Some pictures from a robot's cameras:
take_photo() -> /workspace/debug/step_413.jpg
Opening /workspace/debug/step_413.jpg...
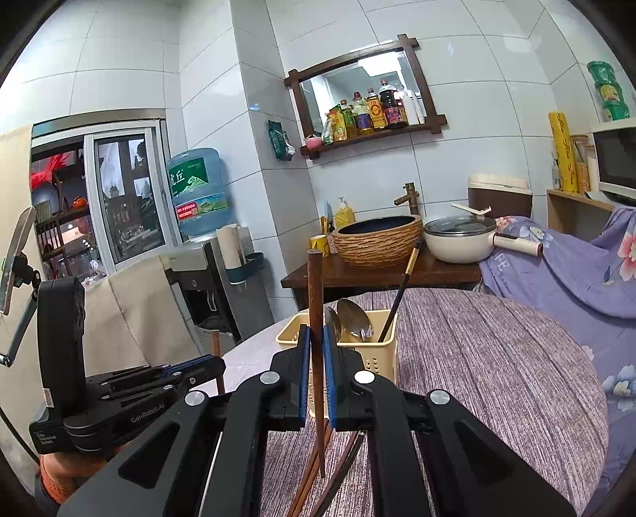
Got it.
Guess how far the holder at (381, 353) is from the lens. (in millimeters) ~238 mm
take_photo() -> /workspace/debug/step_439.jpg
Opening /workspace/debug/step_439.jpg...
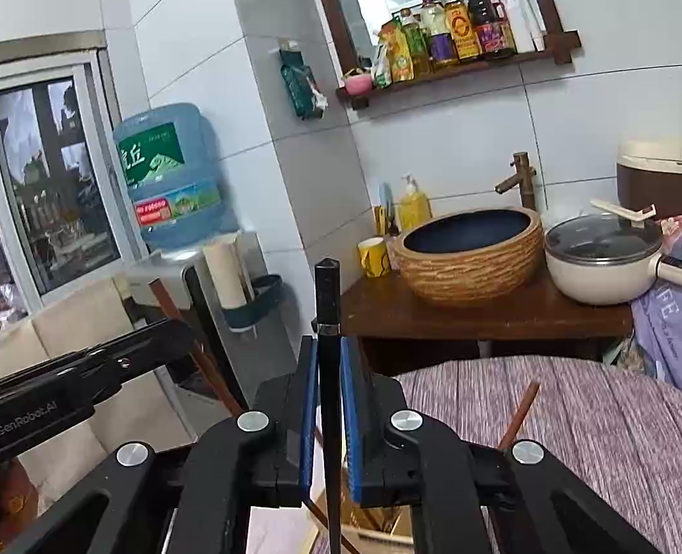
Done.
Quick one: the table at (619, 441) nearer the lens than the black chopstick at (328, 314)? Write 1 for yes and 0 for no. 0
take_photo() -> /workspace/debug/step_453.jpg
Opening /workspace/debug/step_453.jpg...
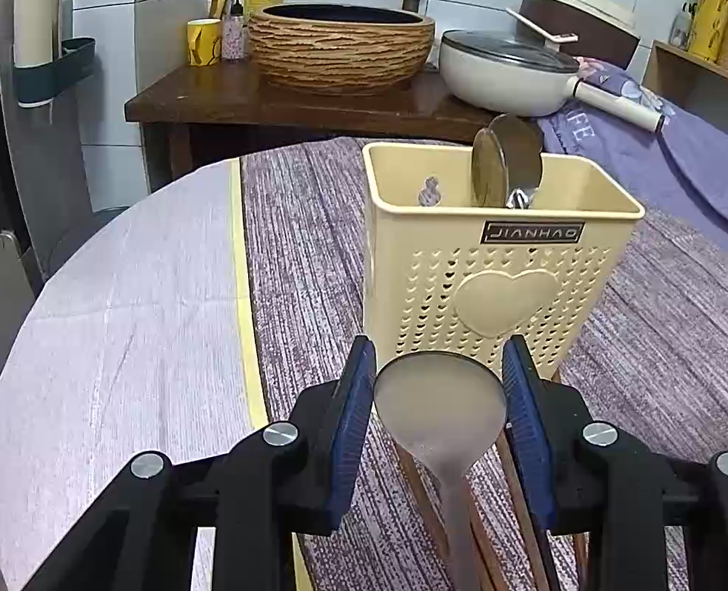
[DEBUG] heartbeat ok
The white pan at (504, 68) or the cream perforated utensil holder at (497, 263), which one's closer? the cream perforated utensil holder
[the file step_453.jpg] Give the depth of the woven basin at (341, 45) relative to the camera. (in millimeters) ~682 mm
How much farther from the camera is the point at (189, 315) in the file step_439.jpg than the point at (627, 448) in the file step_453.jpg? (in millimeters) 883 mm
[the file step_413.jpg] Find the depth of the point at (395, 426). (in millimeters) ~52 mm
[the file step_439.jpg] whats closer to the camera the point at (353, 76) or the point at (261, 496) the point at (261, 496)
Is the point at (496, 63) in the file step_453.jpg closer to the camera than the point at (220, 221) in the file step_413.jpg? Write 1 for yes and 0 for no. 1
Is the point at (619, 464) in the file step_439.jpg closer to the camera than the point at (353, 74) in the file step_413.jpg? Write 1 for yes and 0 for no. 1
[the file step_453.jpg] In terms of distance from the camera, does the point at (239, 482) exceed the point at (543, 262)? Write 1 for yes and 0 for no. 0
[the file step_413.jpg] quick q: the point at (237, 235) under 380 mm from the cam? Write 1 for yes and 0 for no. 0
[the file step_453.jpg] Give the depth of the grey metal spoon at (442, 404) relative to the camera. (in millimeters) ~129 mm
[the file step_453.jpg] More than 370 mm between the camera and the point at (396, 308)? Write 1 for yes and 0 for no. 0
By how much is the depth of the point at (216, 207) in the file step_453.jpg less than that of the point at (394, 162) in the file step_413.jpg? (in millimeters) 634 mm
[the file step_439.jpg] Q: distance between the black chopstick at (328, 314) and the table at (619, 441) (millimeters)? ~506 mm
